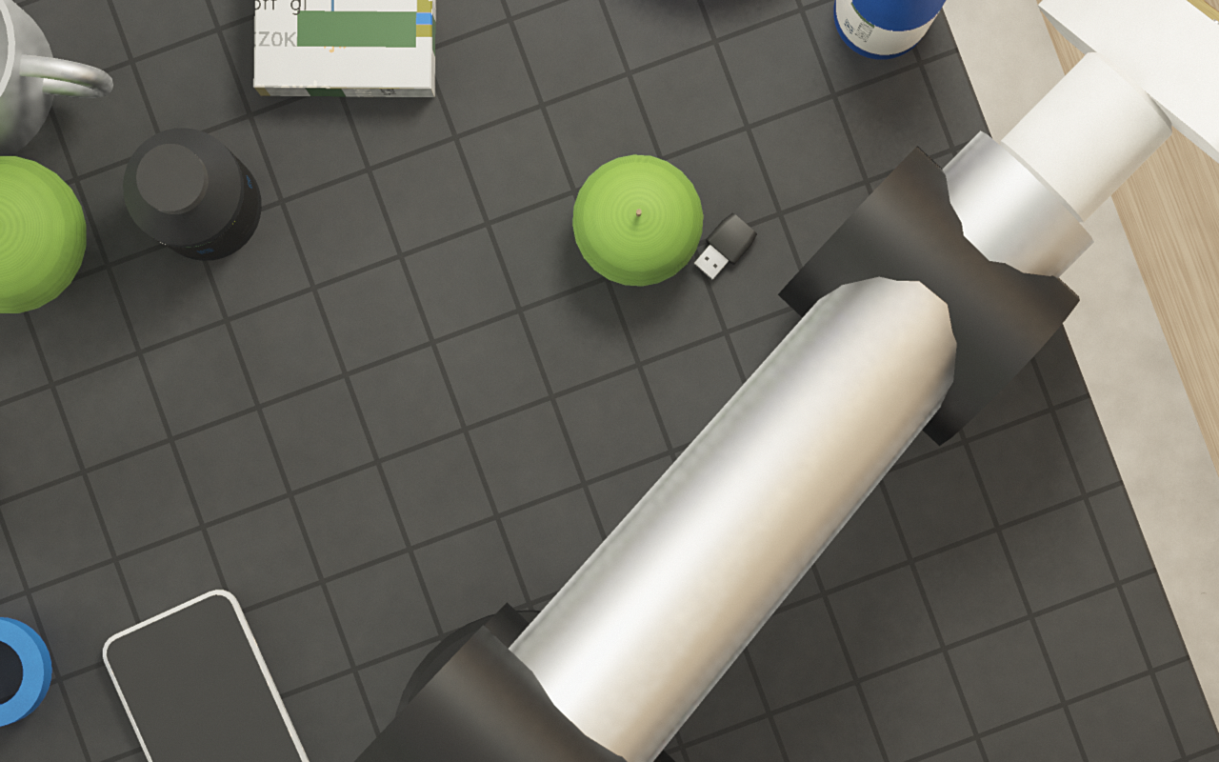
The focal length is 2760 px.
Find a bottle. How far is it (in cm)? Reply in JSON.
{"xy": [191, 194], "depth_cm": 121.9}
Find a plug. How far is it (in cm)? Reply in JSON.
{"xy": [726, 245], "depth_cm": 132.0}
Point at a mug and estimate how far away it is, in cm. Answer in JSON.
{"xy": [35, 78], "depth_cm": 128.7}
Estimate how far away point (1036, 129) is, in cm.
124.0
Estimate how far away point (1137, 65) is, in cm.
123.8
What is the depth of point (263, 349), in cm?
132.5
